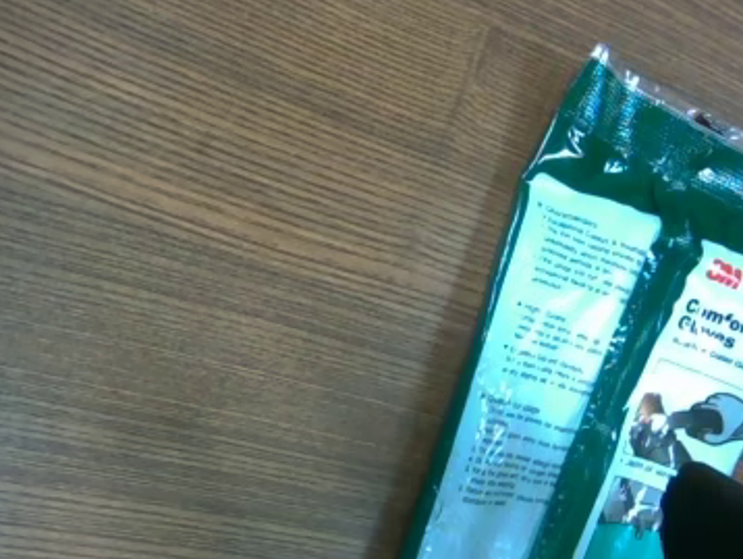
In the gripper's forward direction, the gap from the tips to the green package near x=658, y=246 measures 5.9 inches.
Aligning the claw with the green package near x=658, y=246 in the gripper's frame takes 5.0 inches right and 1.1 inches down.
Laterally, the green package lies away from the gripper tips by 5.0 inches right.
